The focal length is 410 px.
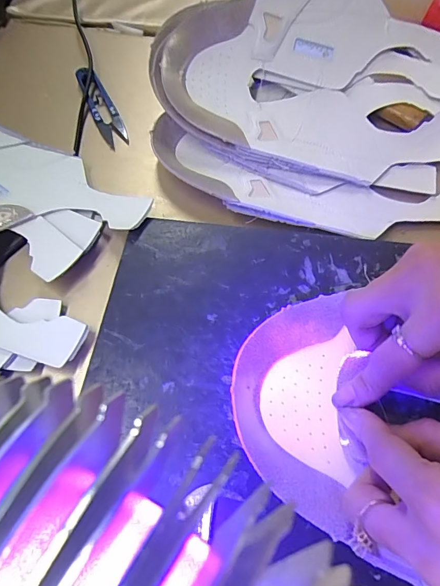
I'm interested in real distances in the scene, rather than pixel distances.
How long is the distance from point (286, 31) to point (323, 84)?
2.09 inches

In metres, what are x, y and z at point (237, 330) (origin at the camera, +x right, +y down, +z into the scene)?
(0.011, 0.023, 0.255)

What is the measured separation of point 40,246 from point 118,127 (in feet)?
0.46

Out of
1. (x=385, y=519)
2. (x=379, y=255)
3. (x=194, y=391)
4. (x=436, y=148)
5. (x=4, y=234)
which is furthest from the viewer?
(x=436, y=148)

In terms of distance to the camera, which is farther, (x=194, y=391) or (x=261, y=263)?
(x=261, y=263)

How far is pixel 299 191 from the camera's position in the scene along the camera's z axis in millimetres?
321

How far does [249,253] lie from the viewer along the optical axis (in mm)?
280

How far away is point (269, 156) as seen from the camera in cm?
32.5

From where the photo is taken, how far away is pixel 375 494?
17.9 centimetres

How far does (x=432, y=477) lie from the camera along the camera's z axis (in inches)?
5.92

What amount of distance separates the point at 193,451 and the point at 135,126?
11.11 inches

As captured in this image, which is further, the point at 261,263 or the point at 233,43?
the point at 233,43

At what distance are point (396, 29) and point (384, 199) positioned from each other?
0.16 m

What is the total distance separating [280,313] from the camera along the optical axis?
23.8 cm

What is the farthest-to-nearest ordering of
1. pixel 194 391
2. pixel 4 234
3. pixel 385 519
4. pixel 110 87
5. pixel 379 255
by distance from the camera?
pixel 110 87, pixel 4 234, pixel 379 255, pixel 194 391, pixel 385 519

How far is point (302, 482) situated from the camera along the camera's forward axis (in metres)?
0.20

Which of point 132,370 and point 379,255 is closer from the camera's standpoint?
point 132,370

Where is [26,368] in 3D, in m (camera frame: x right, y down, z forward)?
(-0.125, 0.048, 0.264)

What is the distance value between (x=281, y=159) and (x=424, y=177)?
119 mm

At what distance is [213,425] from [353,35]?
343 mm

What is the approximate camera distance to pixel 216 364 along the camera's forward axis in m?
0.24

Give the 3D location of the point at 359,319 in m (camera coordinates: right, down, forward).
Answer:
(0.074, 0.014, 0.215)

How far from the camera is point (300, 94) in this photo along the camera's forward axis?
1.163ft
